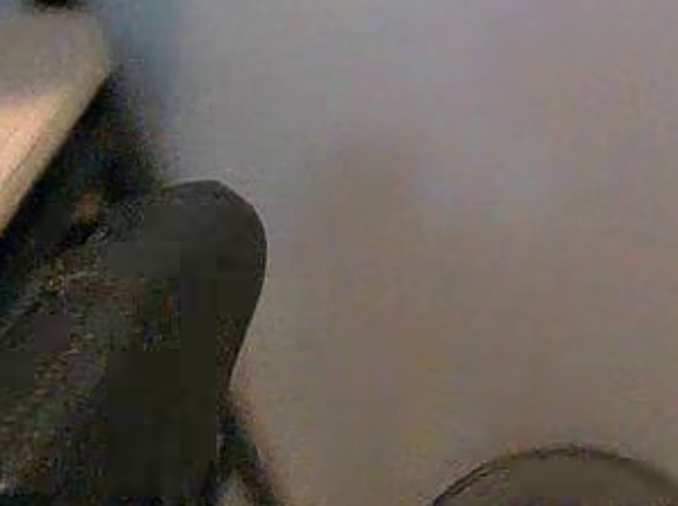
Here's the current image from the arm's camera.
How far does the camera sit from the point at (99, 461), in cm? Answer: Somewhere near 6.7 centimeters.
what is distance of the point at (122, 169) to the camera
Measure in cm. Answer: About 53.1 centimeters from the camera.
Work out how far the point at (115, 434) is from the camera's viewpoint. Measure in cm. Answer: About 6.9 centimeters from the camera.
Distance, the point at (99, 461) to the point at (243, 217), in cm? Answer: Looks like 3.6 centimeters.
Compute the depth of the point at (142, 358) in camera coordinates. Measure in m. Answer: The point at (142, 358) sits about 0.072 meters away.
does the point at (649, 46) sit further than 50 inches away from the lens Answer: No.
